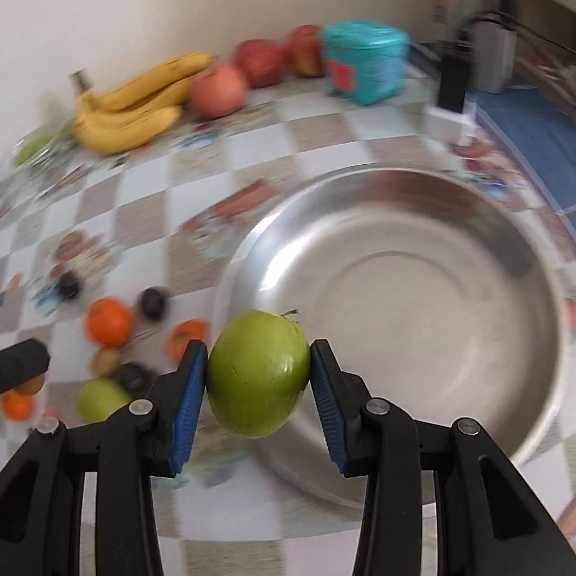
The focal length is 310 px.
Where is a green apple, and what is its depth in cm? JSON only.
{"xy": [260, 355], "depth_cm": 9.8}
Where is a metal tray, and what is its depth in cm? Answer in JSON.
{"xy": [430, 295], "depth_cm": 18.9}
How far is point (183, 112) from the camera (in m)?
0.393
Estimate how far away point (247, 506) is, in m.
0.149
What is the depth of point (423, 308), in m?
0.187
